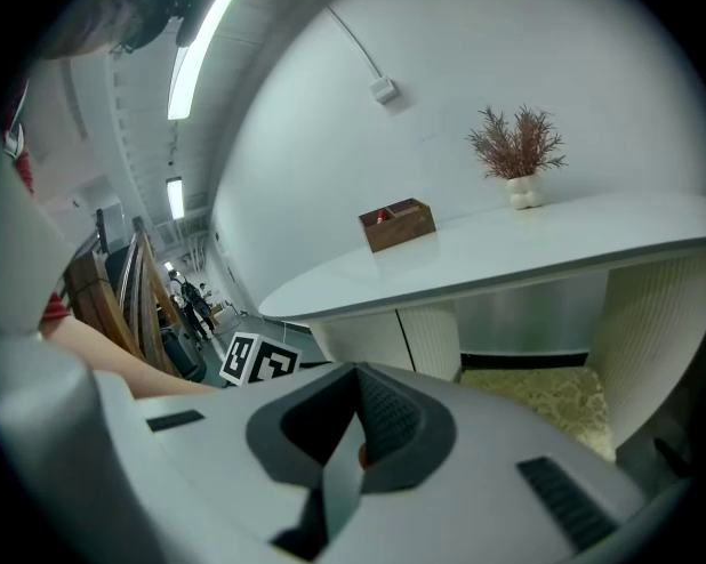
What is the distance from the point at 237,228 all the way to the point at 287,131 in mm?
1629

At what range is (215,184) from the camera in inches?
79.44

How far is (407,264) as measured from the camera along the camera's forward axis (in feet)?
0.85

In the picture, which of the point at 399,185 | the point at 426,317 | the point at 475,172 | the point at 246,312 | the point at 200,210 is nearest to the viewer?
the point at 426,317

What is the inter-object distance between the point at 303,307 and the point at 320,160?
2.959 feet

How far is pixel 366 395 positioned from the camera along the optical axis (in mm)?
95

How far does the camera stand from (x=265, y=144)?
1.01 meters

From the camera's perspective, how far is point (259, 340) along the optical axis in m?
0.19

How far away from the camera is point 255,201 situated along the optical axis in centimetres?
142.0

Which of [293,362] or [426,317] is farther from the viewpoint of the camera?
[426,317]

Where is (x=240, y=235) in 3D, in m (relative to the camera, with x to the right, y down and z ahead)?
(-1.496, -0.604, 2.006)

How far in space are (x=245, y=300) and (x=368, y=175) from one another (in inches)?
141.88

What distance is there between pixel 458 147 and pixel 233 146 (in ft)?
6.85

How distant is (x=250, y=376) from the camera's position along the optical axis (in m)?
0.17

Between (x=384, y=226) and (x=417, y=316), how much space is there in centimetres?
25.9

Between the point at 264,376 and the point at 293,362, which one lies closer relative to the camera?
the point at 264,376

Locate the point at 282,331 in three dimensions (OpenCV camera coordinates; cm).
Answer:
(-96.9, 69.1, 224.6)

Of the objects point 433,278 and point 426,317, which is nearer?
point 433,278

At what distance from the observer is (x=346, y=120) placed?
0.62 m

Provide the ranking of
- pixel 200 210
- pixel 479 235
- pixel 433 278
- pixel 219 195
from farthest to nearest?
pixel 200 210, pixel 219 195, pixel 479 235, pixel 433 278

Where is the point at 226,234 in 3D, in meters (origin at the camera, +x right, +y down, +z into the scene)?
(-2.089, -0.768, 2.418)

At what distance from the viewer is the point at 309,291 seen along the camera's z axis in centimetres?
33.1

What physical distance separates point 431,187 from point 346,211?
17.38 inches
